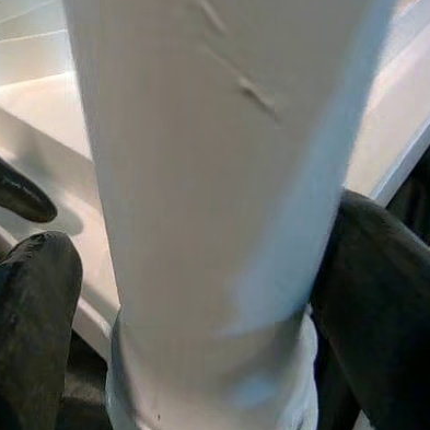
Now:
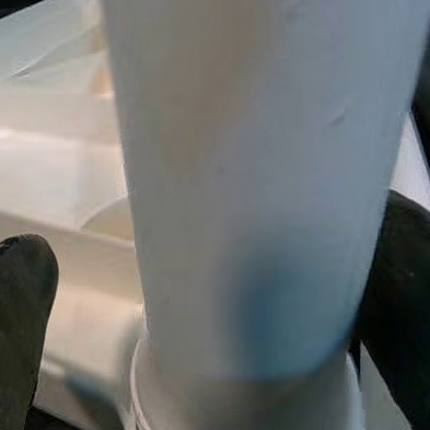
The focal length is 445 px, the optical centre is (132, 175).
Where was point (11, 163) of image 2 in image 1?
hidden
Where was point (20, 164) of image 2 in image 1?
hidden
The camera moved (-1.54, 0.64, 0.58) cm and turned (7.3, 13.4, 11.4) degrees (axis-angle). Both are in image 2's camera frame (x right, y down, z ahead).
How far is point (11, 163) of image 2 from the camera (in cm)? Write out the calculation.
In image 1: hidden, so can't triangulate
Depth ≈ 32.8 cm
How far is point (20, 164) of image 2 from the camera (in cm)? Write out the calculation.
In image 1: hidden, so can't triangulate
Depth ≈ 32.7 cm
